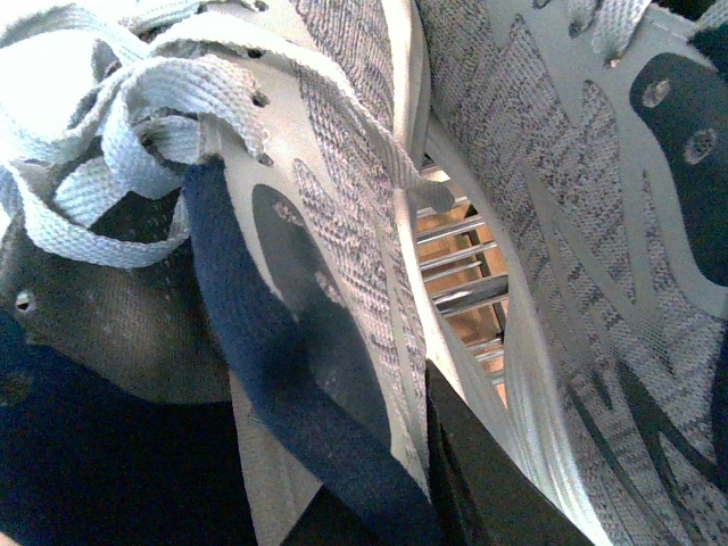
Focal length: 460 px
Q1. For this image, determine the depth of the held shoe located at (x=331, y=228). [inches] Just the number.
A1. 2.8

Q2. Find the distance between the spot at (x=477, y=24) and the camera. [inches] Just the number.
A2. 4.2

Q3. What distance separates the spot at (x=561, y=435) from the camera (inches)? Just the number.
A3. 4.7

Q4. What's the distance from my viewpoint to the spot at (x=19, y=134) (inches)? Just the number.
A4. 2.6

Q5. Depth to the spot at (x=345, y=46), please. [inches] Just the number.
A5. 3.7

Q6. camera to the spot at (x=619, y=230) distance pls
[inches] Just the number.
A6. 3.2

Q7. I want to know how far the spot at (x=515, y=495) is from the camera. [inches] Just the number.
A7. 2.5

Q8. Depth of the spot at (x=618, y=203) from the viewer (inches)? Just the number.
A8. 3.2

